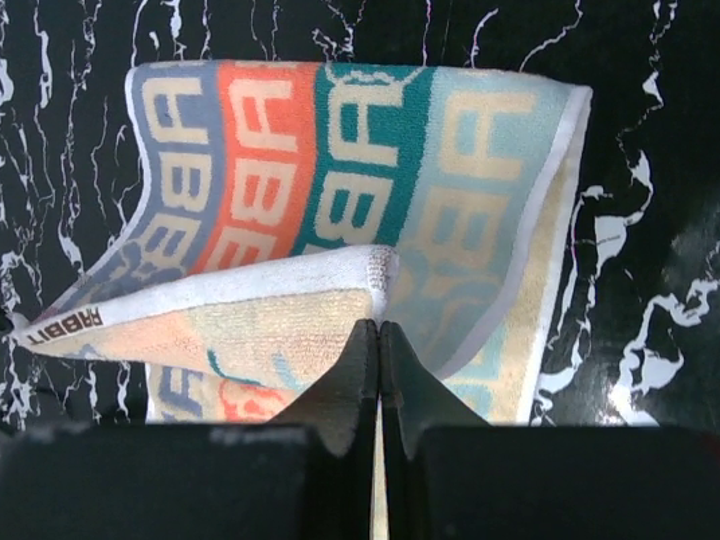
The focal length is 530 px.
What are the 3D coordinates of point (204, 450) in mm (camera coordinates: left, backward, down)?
(10, -34, 11)

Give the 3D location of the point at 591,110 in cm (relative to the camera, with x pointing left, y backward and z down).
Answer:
(-9.9, -21.8, -6.8)

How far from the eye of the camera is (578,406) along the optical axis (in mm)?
239

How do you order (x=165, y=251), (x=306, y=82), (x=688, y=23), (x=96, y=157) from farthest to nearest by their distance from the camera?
(x=96, y=157) > (x=165, y=251) > (x=306, y=82) > (x=688, y=23)

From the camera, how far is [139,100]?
0.306 metres

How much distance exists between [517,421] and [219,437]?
0.781 feet

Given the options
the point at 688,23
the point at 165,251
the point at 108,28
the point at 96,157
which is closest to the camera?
the point at 688,23

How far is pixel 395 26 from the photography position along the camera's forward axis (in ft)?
0.833

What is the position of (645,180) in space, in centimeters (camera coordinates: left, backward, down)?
(-11.9, -21.2, -3.7)

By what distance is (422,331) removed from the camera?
231 millimetres

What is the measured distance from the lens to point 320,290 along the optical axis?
0.174 m

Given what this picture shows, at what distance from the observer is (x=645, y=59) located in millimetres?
206

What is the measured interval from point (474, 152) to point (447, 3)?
73 millimetres

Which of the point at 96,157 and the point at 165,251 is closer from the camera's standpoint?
the point at 165,251

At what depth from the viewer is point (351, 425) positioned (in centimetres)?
7.8

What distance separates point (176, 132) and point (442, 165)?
16.5 cm

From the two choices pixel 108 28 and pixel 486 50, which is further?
pixel 108 28

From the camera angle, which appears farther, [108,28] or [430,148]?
[108,28]

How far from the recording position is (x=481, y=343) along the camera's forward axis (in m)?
0.222

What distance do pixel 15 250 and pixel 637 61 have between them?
17.94 inches

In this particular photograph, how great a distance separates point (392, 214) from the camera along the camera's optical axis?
0.843 ft

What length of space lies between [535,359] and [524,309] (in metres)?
0.025

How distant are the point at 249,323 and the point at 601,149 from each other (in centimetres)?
16.2
